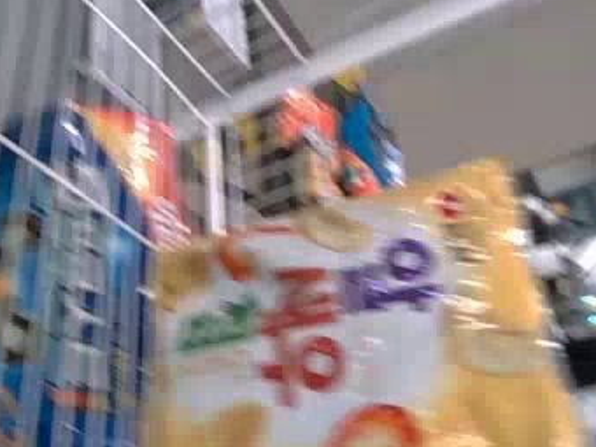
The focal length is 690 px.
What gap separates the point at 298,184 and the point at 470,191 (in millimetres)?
894

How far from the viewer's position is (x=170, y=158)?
54.5cm

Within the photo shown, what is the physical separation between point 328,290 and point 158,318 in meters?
0.12

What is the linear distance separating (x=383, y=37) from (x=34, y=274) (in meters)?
0.33

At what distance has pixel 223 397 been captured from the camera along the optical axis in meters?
0.37

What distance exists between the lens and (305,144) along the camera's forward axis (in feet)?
4.38

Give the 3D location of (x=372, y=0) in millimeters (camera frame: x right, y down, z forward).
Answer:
(225, -686, 2143)

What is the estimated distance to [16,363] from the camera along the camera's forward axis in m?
0.42

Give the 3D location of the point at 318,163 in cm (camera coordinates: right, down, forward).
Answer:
(3.7, -11.7, 136.3)

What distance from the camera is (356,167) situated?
5.376 feet

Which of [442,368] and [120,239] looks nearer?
[442,368]

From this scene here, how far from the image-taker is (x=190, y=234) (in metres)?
0.53

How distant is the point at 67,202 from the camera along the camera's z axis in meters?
0.47

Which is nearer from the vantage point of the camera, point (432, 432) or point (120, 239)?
point (432, 432)

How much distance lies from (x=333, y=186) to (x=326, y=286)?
1057 millimetres

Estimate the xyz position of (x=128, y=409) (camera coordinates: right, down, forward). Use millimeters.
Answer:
(-109, 120, 437)

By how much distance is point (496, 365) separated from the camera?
35.1 centimetres

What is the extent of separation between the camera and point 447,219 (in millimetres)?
395

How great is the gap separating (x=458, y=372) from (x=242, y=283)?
0.443 feet

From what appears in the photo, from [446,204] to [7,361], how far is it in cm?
28.7
